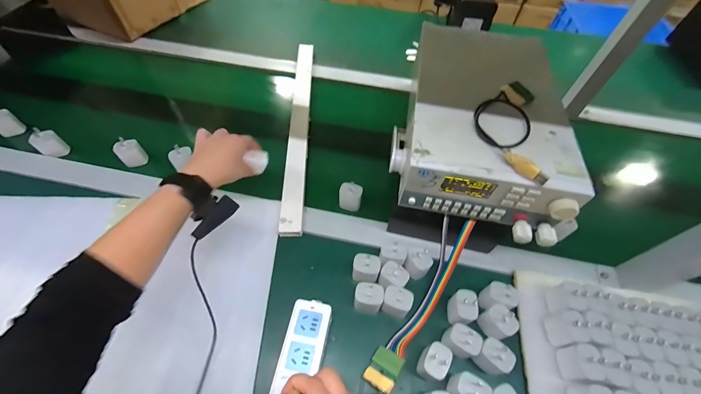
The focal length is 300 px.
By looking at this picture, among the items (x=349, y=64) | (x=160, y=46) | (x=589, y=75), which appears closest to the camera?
(x=589, y=75)

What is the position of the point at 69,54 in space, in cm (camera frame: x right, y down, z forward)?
(-78.5, -39.9, 83.4)

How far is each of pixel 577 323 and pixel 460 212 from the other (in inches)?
8.03

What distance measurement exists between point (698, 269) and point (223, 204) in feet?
2.099

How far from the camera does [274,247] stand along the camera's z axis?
0.503m

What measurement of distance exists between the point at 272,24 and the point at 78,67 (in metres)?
0.617

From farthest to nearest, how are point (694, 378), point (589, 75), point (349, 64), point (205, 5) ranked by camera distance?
point (349, 64), point (205, 5), point (589, 75), point (694, 378)

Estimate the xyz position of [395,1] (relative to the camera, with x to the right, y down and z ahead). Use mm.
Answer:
(292, -1268, 1934)

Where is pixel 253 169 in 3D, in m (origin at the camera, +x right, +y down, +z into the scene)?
(-0.164, -0.046, 0.502)

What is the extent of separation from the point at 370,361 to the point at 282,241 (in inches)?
9.05

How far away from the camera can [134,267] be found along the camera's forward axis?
338 millimetres

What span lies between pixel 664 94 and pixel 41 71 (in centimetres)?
180.9

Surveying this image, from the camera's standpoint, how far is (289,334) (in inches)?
16.10

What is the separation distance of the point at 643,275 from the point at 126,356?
2.468ft

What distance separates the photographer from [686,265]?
0.397 meters

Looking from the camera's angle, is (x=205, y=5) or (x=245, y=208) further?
(x=205, y=5)

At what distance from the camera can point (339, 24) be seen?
119.1 cm

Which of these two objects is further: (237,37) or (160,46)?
(237,37)

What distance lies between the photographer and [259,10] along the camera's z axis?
1.069 metres

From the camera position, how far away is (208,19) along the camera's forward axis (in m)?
0.999

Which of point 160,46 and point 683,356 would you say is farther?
point 160,46

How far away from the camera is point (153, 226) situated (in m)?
0.353

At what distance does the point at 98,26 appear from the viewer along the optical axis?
2.822 ft
